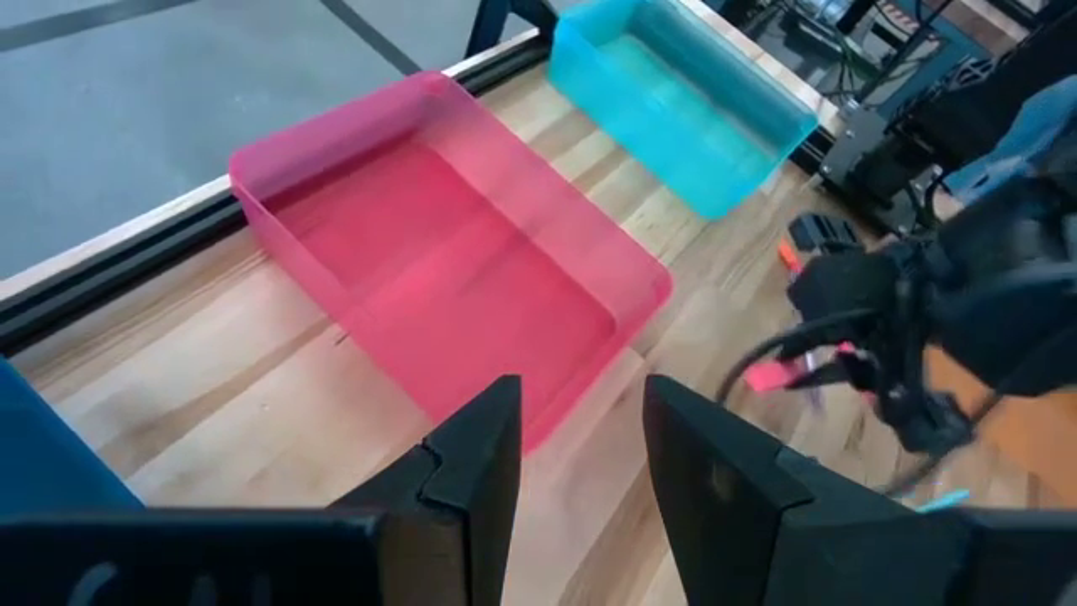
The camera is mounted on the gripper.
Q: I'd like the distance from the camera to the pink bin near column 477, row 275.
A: It's 420 millimeters away.
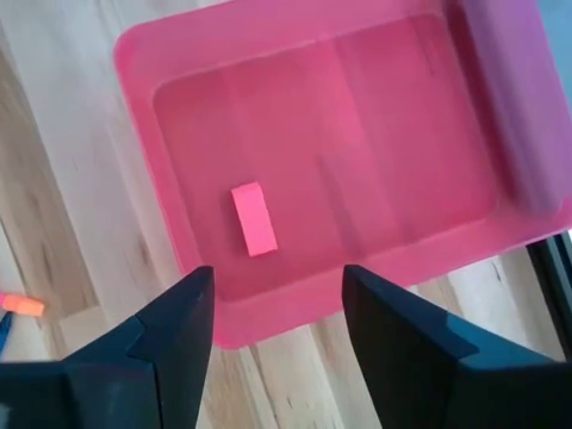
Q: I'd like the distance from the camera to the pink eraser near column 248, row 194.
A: It's 275 millimeters away.
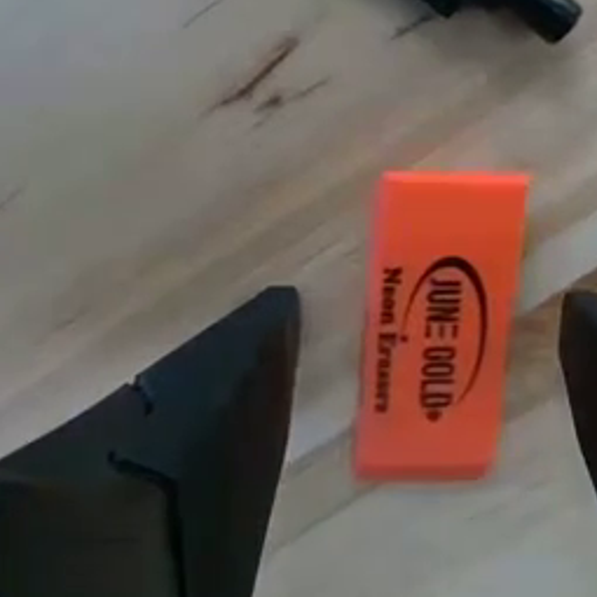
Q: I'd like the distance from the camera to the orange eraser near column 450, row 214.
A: It's 98 millimeters away.
